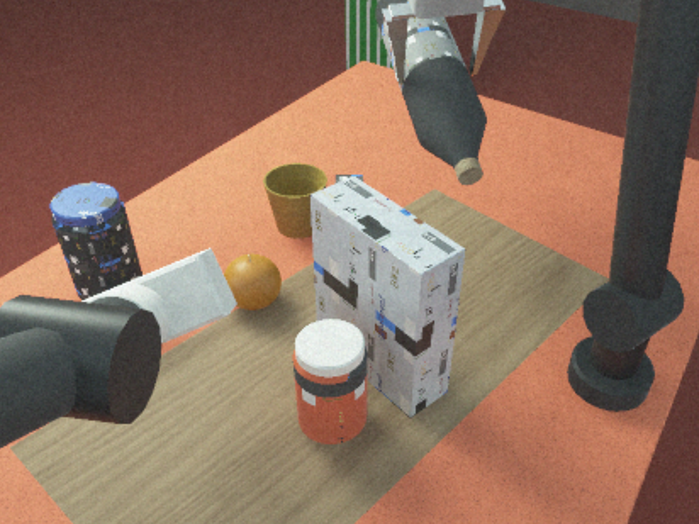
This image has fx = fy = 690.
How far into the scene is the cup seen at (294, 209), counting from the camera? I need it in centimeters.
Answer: 98.8 centimeters.
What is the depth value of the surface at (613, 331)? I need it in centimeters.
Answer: 71.4 centimeters.
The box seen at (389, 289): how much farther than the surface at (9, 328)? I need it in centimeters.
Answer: 26.9 centimeters.
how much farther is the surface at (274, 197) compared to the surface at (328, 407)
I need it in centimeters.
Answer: 28.0 centimeters.
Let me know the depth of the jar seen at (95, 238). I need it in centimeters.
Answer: 85.3 centimeters.
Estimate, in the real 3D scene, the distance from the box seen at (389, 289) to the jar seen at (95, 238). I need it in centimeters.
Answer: 37.7 centimeters.
